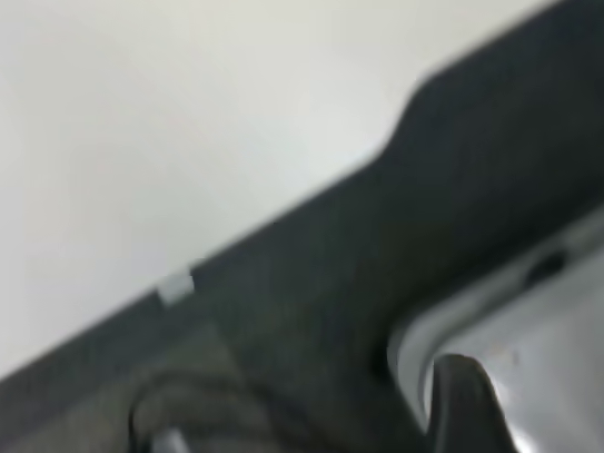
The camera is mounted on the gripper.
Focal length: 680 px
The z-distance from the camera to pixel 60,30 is 427mm.
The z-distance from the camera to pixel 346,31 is 431mm.
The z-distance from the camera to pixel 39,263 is 427mm.
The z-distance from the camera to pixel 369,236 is 1390mm.
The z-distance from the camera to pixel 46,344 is 427mm.
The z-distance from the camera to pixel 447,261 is 1394mm.
